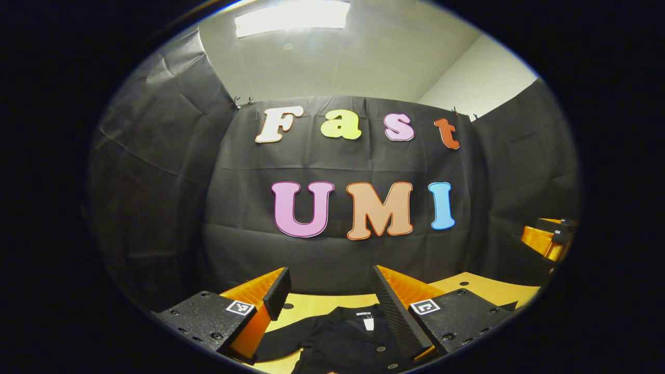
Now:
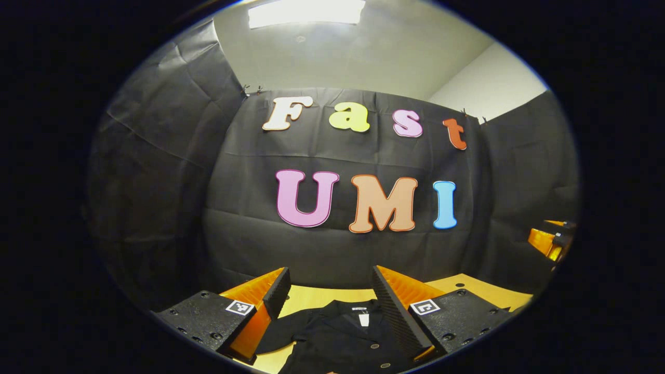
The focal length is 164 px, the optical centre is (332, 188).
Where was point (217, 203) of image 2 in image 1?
[216, 217]
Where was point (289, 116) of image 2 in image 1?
[280, 127]
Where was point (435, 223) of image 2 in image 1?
[433, 225]
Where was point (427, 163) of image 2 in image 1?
[421, 165]
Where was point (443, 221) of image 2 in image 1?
[441, 222]
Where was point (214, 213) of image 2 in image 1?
[214, 227]
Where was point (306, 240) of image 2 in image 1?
[306, 250]
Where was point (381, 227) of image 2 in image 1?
[379, 233]
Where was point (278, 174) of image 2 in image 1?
[274, 187]
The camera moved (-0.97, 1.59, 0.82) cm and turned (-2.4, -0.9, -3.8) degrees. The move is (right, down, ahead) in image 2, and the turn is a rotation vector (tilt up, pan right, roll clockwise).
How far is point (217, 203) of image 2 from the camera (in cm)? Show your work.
Same point in image 1: (216, 217)
Lens distortion: too large to triangulate
Depth ≈ 71.4 cm
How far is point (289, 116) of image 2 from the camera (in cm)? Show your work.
Same point in image 1: (280, 127)
Lens distortion: too large to triangulate
Depth ≈ 87.5 cm
